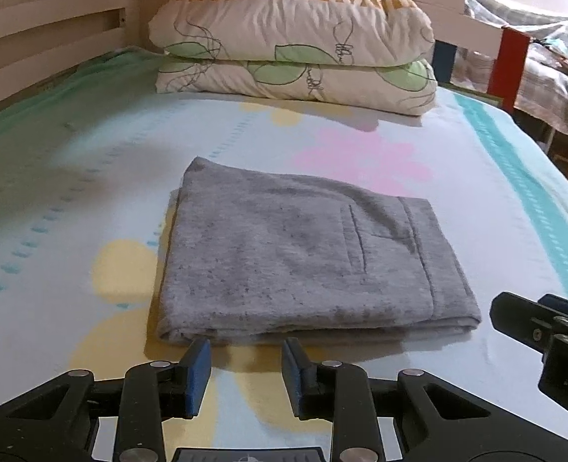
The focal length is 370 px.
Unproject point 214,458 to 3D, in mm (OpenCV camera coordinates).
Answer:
(-12, 41, 58)

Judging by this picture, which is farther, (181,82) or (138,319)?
(181,82)

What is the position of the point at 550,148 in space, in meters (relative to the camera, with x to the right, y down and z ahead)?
(1.529, -0.511, 1.715)

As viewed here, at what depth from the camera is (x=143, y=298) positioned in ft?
1.078

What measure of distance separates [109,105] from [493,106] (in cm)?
118.5

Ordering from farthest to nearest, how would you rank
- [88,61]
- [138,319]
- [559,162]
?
[559,162]
[88,61]
[138,319]

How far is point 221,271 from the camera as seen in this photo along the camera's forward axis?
342 mm

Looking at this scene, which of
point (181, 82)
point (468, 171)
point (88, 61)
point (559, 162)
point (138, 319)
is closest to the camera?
point (138, 319)

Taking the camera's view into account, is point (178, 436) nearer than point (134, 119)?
Yes

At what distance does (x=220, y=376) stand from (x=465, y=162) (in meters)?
0.639

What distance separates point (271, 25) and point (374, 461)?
838 mm

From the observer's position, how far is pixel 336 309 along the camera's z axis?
313 mm

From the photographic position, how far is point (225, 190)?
0.442m

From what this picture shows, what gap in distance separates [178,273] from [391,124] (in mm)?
621

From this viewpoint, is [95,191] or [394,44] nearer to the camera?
[95,191]

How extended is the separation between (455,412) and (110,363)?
0.271 meters

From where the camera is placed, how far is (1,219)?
396 millimetres

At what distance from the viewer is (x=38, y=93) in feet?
2.519

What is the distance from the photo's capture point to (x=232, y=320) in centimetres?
29.7

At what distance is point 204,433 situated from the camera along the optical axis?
0.233 meters

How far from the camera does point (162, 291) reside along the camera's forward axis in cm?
32.0

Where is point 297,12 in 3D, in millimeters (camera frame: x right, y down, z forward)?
(38, -480, 725)

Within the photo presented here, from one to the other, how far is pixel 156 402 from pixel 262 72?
826mm
